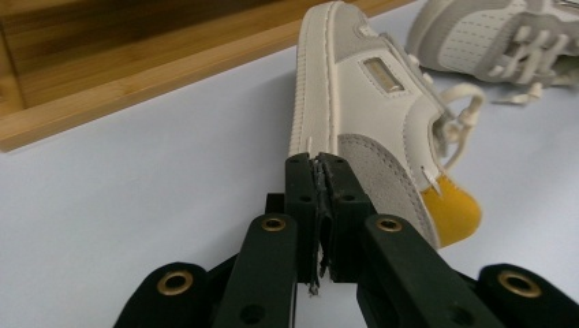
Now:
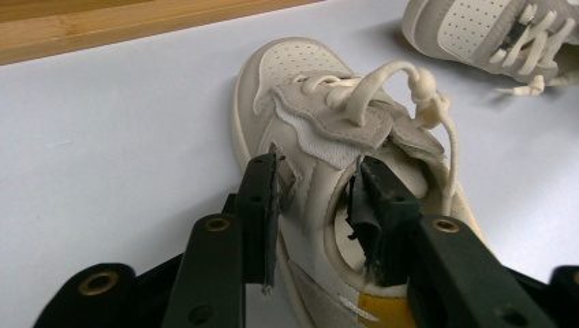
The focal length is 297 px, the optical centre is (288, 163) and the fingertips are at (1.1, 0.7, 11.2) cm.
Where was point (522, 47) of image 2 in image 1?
[519, 60]
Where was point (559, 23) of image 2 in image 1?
[552, 40]
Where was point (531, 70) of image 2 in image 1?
[529, 79]
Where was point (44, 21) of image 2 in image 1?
[107, 86]
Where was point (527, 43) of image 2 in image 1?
[524, 57]
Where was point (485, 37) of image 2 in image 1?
[483, 56]
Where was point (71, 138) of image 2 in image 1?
[138, 175]
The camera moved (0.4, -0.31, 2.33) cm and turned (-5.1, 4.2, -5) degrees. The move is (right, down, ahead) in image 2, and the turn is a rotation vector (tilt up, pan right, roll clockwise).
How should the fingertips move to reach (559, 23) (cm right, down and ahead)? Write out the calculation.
Same point in image 1: (552, 40)
Lens distortion: small
Without the rotation = (552, 40) rotated by (5.1, -4.2, 5) degrees = (534, 39)
Parallax in x = 534 - 559 = -25 px
Pixels from centre = 534 - 288 = 246 px
Depth = (focal length × move right - pixels from centre × move ahead) / parallax = (297 × 0.4 - 246 × 2.33) / (-25) = (118.8 - 573.18) / (-25) = -454.38 / (-25) = 18.2 cm
Right of the camera ≈ 16.8 cm
Down from the camera ≈ -8.6 cm
Offset = (right, down, depth) - fingertips = (16.8, -8.6, 18.2) - (1.1, 0.7, 11.2) = (15.7, -9.3, 7.0) cm
Would the fingertips close on that exact spot? no
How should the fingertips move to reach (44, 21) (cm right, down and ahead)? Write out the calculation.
Same point in image 1: (107, 86)
Lens distortion: small
Without the rotation = (107, 86) rotated by (5.1, -4.2, 5) degrees = (79, 34)
Parallax in x = 79 - 44 = 35 px
Pixels from centre = 79 - 288 = -209 px
Depth = (focal length × move right - pixels from centre × move ahead) / parallax = (297 × 0.4 - (-209) × 2.33) / 35 = (118.8 - (-486.97)) / 35 = 605.77 / 35 = 17.3 cm
Right of the camera ≈ -14.4 cm
Down from the camera ≈ -8.4 cm
Offset = (right, down, depth) - fingertips = (-14.4, -8.4, 17.3) - (1.1, 0.7, 11.2) = (-15.5, -9.1, 6.1) cm
Would the fingertips close on that exact spot? no
